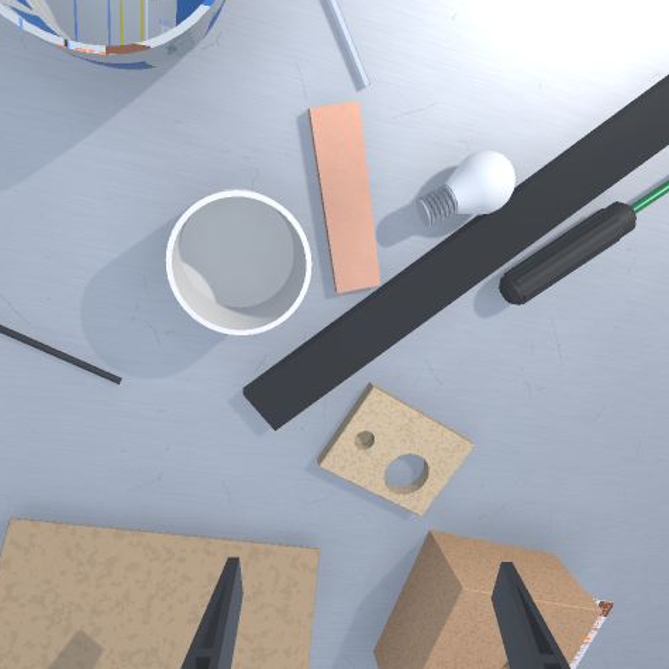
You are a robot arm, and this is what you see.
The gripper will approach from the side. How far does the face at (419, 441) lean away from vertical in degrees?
90
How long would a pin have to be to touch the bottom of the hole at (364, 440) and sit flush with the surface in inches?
0.3
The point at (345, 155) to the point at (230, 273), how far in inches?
2.9
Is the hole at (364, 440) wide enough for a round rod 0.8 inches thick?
No.
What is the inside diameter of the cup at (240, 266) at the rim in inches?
2.0
